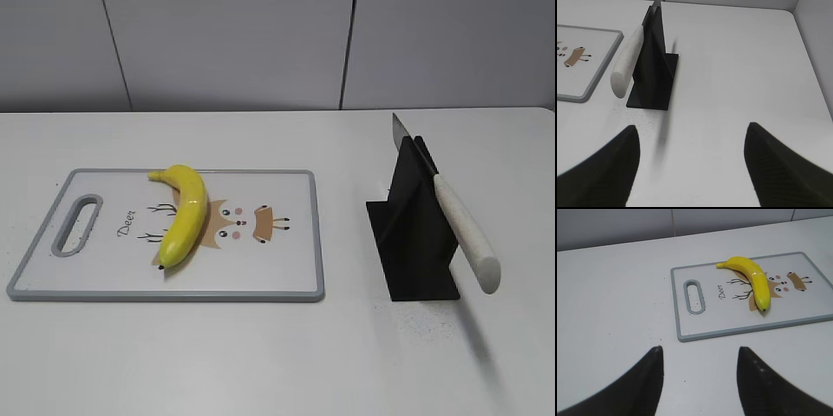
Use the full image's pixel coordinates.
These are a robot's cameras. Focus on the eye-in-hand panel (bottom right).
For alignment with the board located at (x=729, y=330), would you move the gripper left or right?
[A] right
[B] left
[A] right

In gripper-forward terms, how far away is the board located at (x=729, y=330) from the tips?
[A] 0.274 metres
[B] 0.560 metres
[A] 0.274 metres

